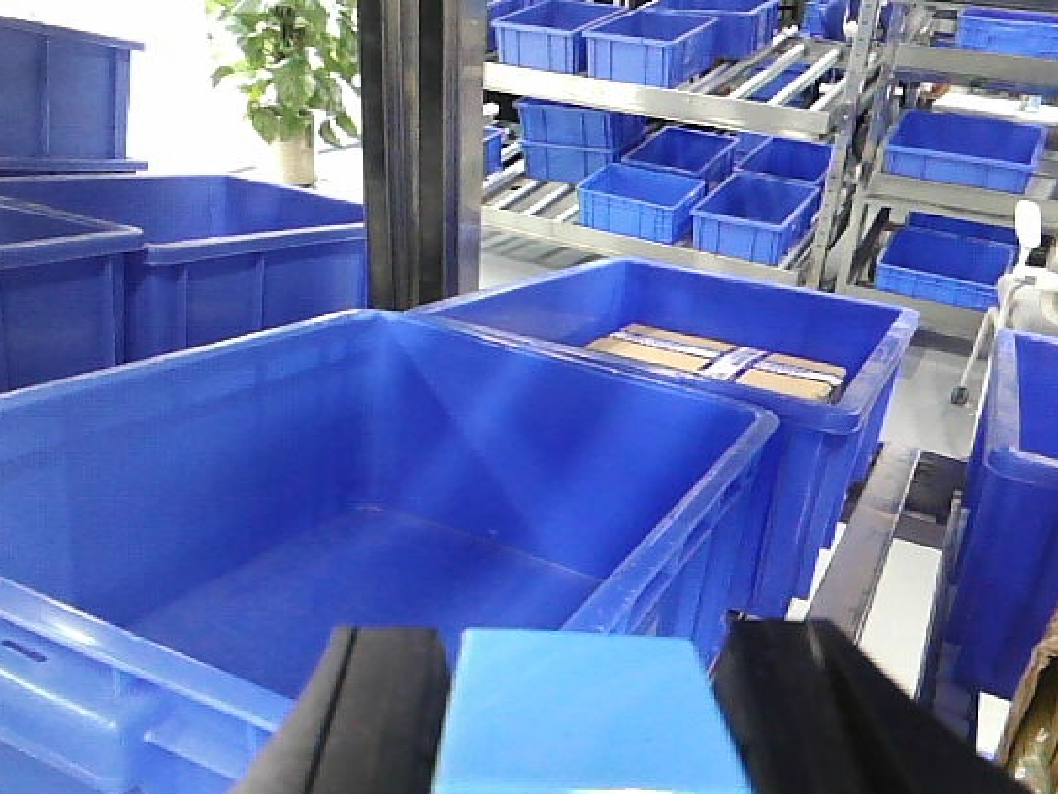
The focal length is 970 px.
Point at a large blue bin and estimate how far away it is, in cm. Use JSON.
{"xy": [212, 466], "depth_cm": 58.3}
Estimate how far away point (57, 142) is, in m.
1.181
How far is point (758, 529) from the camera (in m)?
0.656
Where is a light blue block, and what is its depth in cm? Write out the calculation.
Pixel: (589, 767)
Opposite edges: (433, 780), (746, 780)
Size in the image = 746 - 433 = 313 px
Physical size ~ 2.8 cm
Distance from the camera = focal length * physical size / size in the image = 970 * 2.8 / 313 = 8.7 cm
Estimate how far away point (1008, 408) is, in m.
0.701
